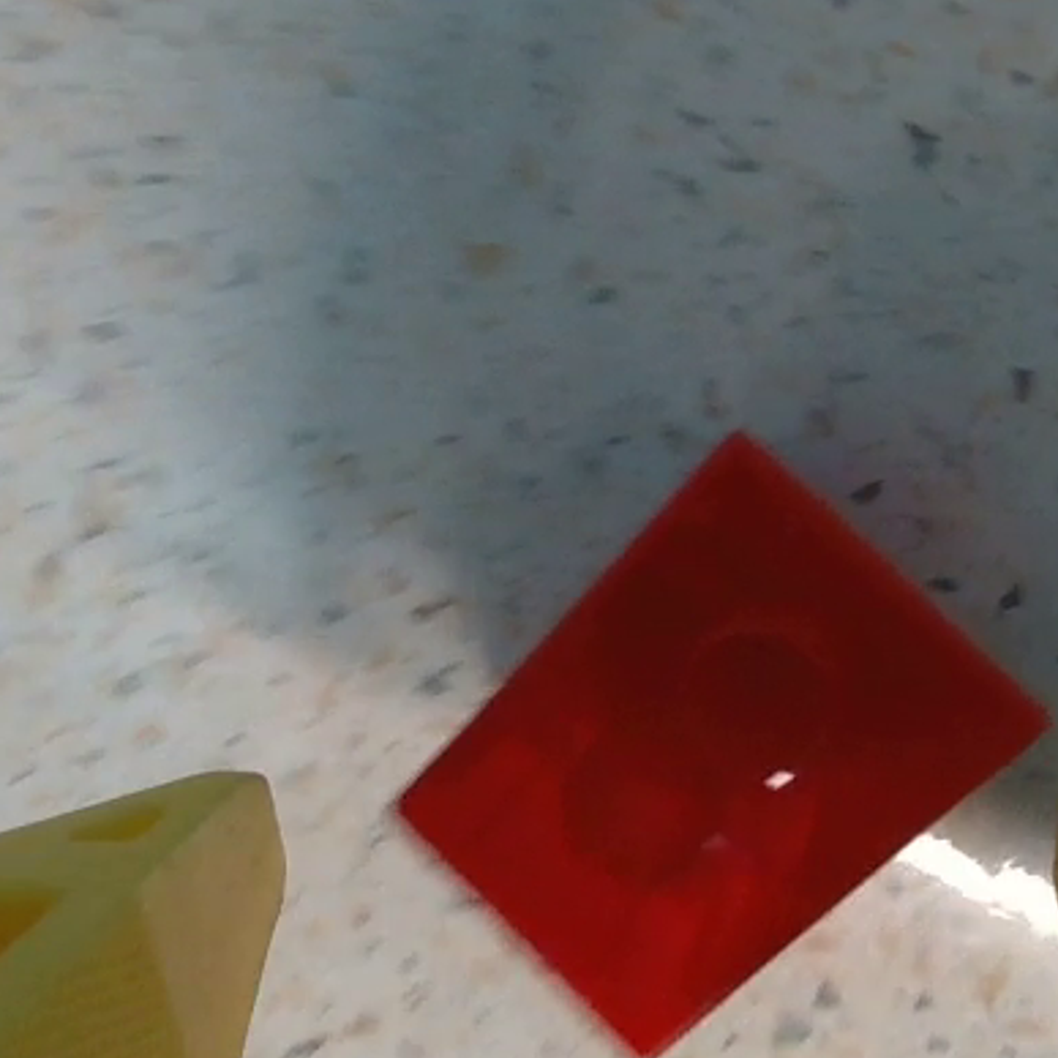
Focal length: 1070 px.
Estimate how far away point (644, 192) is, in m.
0.103
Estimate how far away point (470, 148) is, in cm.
10.7
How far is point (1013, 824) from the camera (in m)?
0.103
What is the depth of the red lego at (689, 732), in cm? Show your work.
Actual size ~ 3.1 cm
Opposite edges: (571, 614), (849, 892)
Size in the image = sqrt((849 - 571)**2 + (892 - 614)**2) = 393 px
Distance = focal length * actual size / size in the image = 1070 * 3.1 / 393 = 8.4 cm
